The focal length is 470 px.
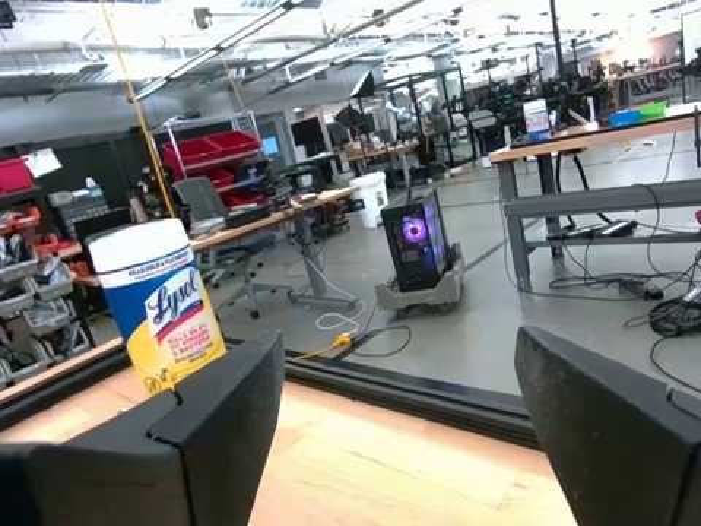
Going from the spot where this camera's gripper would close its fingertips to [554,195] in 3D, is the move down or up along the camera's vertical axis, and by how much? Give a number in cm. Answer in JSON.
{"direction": "up", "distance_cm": 34.9}

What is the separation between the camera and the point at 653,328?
1.94 metres

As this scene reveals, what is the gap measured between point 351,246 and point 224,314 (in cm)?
139.7

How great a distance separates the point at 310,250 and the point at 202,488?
300.8cm

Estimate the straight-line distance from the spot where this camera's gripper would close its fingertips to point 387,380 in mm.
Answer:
380

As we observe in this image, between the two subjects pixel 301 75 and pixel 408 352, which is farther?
pixel 301 75

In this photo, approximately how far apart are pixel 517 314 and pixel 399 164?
2.81 m

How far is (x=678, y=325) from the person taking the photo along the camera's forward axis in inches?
75.50

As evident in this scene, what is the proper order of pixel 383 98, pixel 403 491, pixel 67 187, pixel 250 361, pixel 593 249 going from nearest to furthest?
pixel 250 361 → pixel 403 491 → pixel 593 249 → pixel 67 187 → pixel 383 98

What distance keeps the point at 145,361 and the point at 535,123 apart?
194.9 cm

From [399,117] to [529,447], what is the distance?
4747 mm

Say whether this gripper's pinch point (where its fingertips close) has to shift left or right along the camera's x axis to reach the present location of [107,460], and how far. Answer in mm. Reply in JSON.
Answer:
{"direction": "left", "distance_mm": 34}

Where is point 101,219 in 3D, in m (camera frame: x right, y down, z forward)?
(-1.131, -0.196, 2.163)

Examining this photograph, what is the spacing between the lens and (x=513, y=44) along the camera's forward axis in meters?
4.72

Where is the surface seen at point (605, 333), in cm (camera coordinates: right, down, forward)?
(107.8, 30.0, 199.6)

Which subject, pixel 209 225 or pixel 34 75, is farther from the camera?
pixel 34 75

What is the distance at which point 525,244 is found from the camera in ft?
8.41

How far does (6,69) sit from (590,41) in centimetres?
504.9

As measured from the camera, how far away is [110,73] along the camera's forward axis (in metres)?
4.52

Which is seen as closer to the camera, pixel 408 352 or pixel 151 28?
pixel 408 352

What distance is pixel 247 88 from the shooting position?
4809 mm

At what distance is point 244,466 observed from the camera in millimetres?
80

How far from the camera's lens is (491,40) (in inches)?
186.92

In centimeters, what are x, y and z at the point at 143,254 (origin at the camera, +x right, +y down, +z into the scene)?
(-22.0, -0.9, 50.8)

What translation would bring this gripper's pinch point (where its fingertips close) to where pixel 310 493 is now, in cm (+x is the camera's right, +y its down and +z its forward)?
(-4.2, 15.7, 25.5)

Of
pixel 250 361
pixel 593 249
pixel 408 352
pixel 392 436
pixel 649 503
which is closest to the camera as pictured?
pixel 649 503

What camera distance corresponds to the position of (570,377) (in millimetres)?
83
